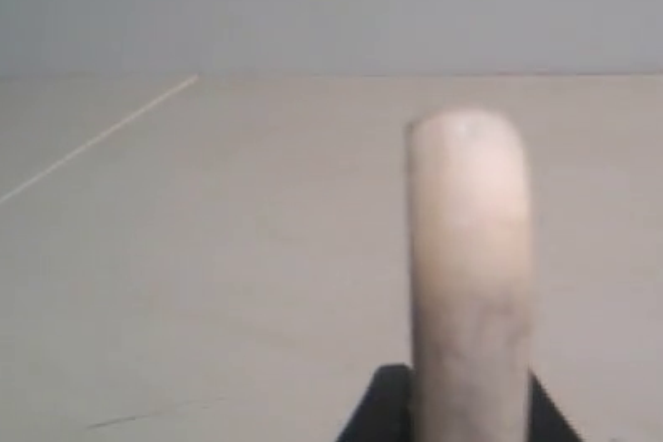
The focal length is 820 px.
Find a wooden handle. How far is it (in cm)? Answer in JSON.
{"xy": [470, 210], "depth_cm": 7.2}
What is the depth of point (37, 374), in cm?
45.3
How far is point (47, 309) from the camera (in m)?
0.511
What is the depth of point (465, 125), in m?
0.075
